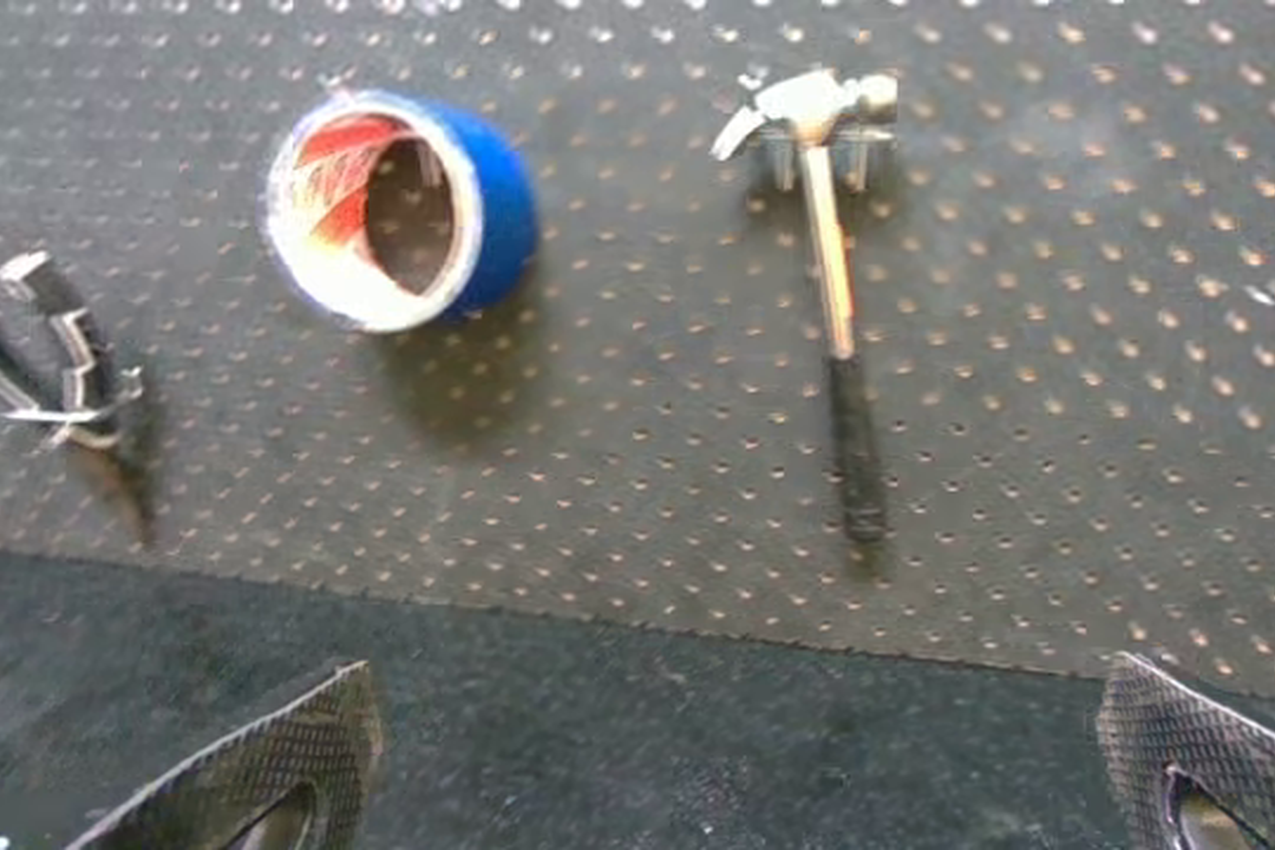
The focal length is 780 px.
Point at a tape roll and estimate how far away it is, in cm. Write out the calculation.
Location: (397, 192)
Edges: (265, 211), (534, 211)
Apparent size = 534 − 265 = 269 px
Real size ≈ 10.5 cm
Depth = focal length × real size ÷ apparent size = 780 × 10.5 ÷ 269 = 30.4 cm
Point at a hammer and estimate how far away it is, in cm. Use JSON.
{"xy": [811, 105], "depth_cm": 28.6}
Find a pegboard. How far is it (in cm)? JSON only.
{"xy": [1174, 220], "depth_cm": 28.7}
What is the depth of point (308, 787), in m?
0.08
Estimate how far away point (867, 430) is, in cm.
33.5
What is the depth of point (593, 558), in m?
0.38
